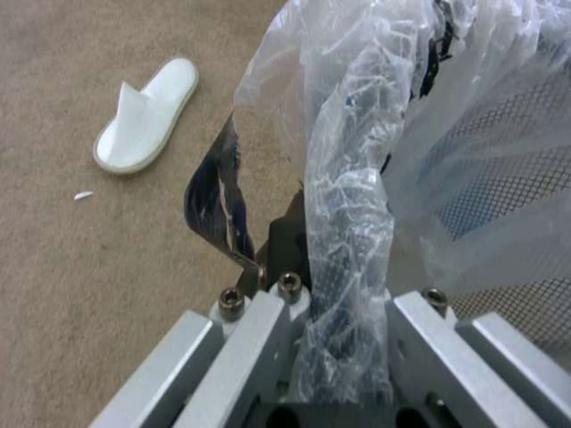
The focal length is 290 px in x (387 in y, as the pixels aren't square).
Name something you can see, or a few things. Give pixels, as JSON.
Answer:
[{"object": "liner", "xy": [345, 238]}]

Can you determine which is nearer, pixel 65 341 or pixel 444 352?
pixel 444 352

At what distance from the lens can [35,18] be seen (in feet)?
2.107

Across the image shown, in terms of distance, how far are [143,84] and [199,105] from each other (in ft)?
0.410

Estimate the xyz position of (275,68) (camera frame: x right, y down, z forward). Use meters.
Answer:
(-0.005, -0.051, 0.133)

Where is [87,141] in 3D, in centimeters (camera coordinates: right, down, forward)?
(-36.5, -10.3, 52.7)

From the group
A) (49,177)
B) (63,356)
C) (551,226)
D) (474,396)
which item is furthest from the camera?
(49,177)

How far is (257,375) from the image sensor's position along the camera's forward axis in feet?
0.247

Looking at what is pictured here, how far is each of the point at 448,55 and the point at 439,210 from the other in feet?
0.370

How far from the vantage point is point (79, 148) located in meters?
0.518

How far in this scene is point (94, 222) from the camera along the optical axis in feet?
1.522

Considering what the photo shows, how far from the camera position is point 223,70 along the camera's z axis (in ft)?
2.235

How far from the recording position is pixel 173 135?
0.569m

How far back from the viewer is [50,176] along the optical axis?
48.4 centimetres

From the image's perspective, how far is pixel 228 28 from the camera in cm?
75.6

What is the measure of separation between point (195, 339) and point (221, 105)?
1.955ft

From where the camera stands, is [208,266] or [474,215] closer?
[474,215]

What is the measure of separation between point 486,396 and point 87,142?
630 millimetres
